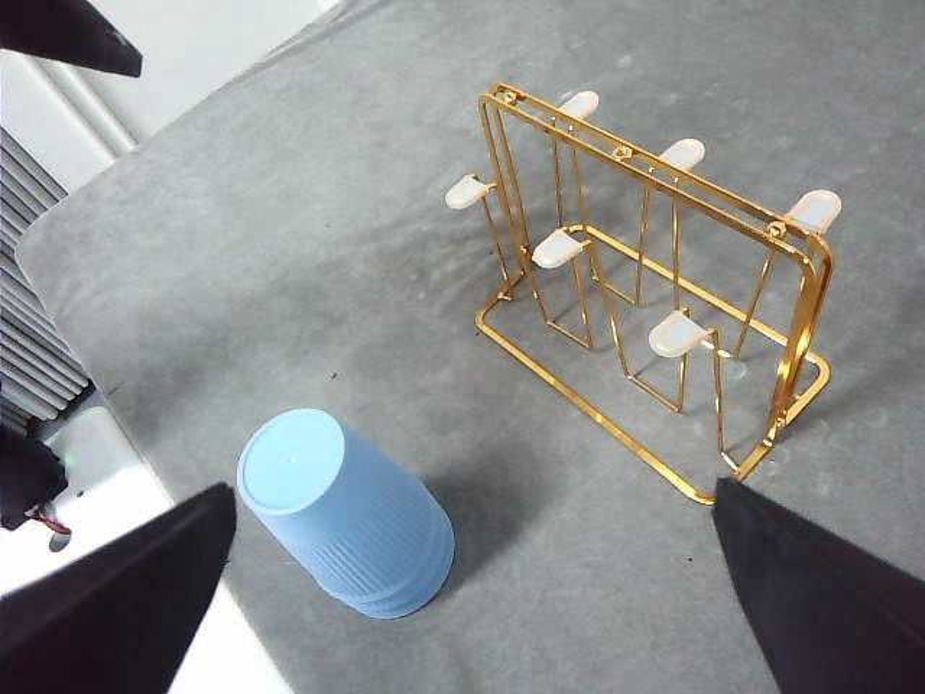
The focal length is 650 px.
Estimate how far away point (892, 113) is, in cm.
53.3
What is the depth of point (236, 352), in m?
0.572
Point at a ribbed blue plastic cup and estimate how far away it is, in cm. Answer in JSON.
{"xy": [349, 512], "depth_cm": 32.9}
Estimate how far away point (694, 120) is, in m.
0.588
